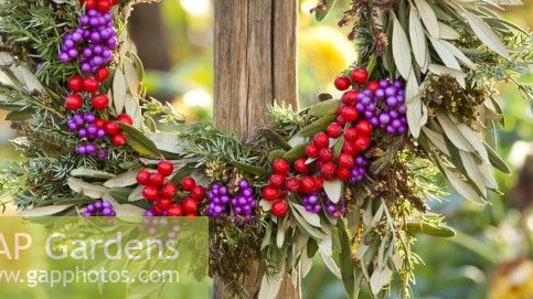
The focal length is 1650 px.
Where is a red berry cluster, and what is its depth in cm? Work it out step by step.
Pixel: (323, 151)
Opposite edges: (273, 214), (368, 75)
Size in pixels = √((368 - 273)² + (214 - 75)²) = 168 px
Actual size ≈ 10.8 cm
Depth = focal length · actual size / size in pixels = 1650 · 10.8 / 168 = 106.1 cm
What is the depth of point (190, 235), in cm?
106.2
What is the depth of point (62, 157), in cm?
107.3
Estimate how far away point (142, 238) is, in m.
1.07
